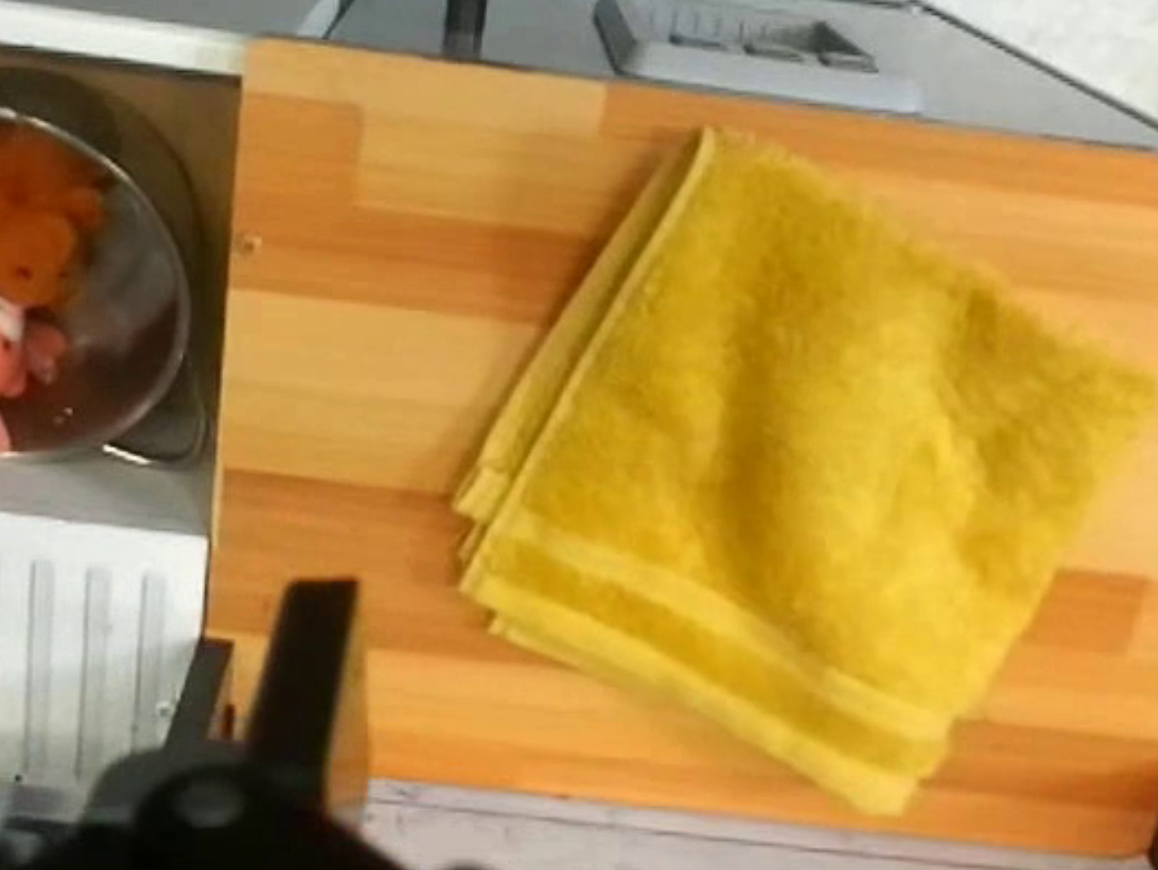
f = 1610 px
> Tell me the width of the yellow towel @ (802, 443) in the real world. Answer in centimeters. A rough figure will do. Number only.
17
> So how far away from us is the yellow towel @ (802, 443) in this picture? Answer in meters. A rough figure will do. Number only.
0.49
